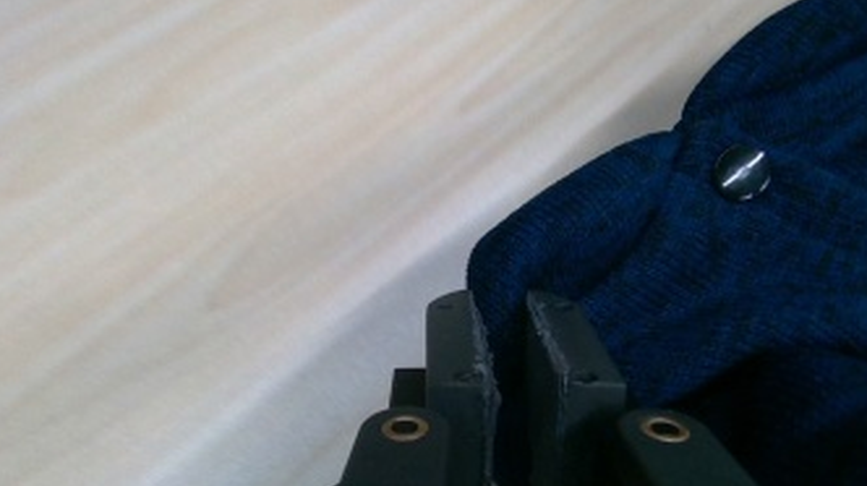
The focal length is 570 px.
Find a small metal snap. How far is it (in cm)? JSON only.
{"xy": [740, 173], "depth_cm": 11.4}
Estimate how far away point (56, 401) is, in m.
0.140
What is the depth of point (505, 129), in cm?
18.7
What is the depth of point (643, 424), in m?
0.072
